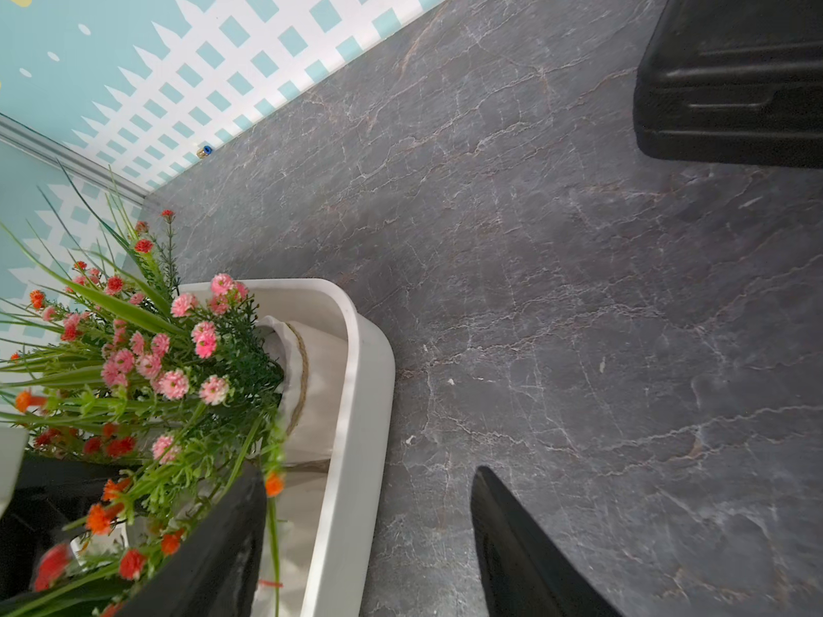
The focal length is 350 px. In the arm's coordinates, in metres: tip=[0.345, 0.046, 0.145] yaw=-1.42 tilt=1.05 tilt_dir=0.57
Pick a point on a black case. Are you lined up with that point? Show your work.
Black case: at (753, 88)
Going straight down, the gripper lands at: (509, 487)
Error right in the picture: about 0.133 m
Error up in the picture: about 0.134 m
Picture right, in the arm's axes = (cos(yaw), sin(yaw)) = (cos(-1.42), sin(-1.42)) = (0.150, -0.989)
Picture up, in the arm's axes = (-sin(yaw), cos(yaw)) = (0.989, 0.150)
Move = error right * picture right + error up * picture up = 0.133 * (0.150, -0.989) + 0.134 * (0.989, 0.150) = (0.152, -0.111) m
Target = tip + move = (0.345, 0.046) + (0.152, -0.111) = (0.497, -0.065) m
Distance to move = sqrt(0.152^2 + (-0.111)^2) = 0.188 m
Lined up (within 0.02 m)? 0.188 >= 0.02, so no
